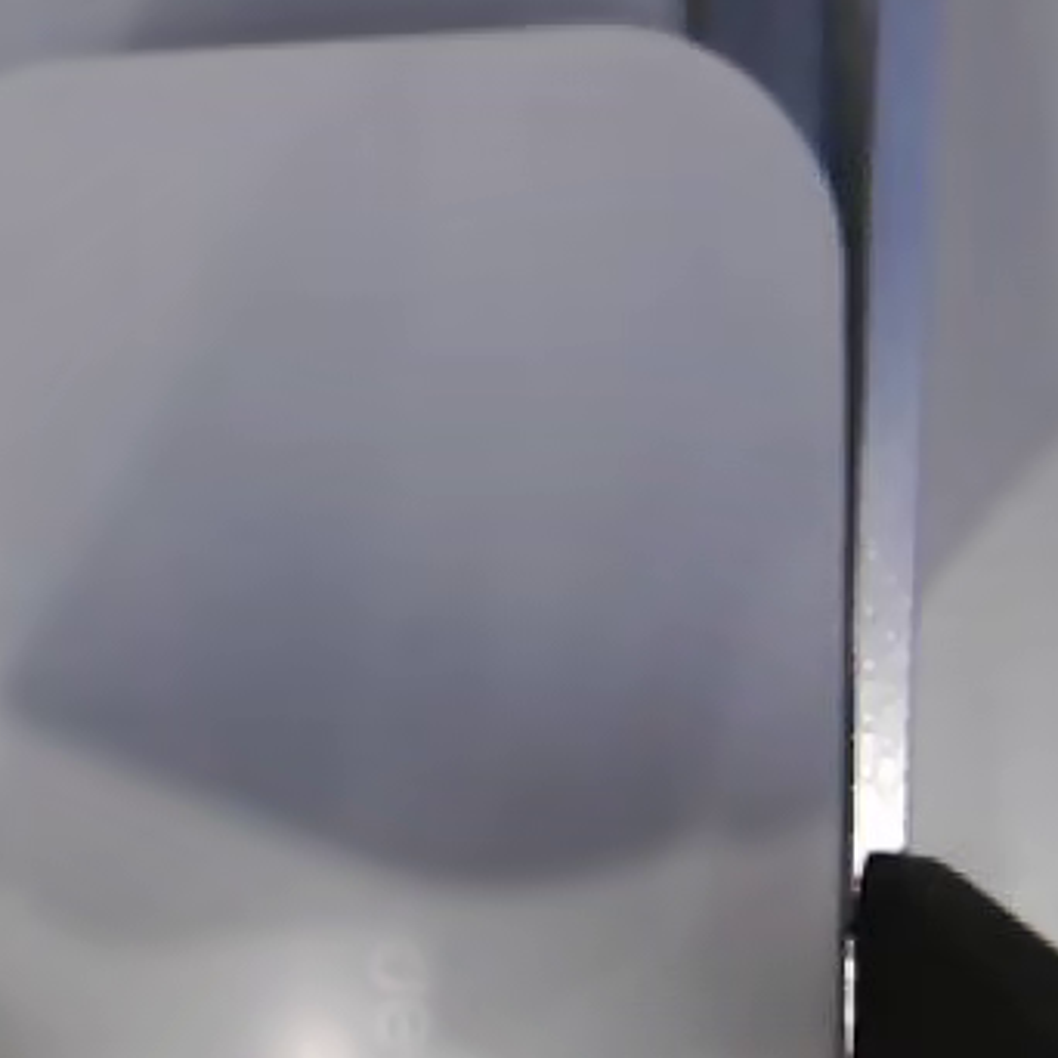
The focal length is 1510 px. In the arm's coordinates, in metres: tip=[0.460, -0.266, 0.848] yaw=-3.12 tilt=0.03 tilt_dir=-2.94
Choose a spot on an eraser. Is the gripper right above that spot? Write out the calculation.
Eraser: pixel (369, 728)
Where the gripper would land: (419, 955)
Error right in the picture ~ -0.003 m
Error up in the picture ~ 0.026 m
Picture right, in the arm's axes = (cos(yaw), sin(yaw)) = (cos(-3.12), sin(-3.12)) = (-1.000, -0.022)
Picture up, in the arm's axes = (-sin(yaw), cos(yaw)) = (0.022, -1.000)
Move = error right * picture right + error up * picture up = -0.003 * (-1.000, -0.022) + 0.026 * (0.022, -1.000) = (0.004, -0.026) m
Goal = tip + move = (0.460, -0.266) + (0.004, -0.026) = (0.464, -0.292) m
Distance to move = sqrt(0.004**2 + (-0.026)**2) = 0.026 m
Lined up (within 0.02 m)? 0.026 >= 0.02, so no
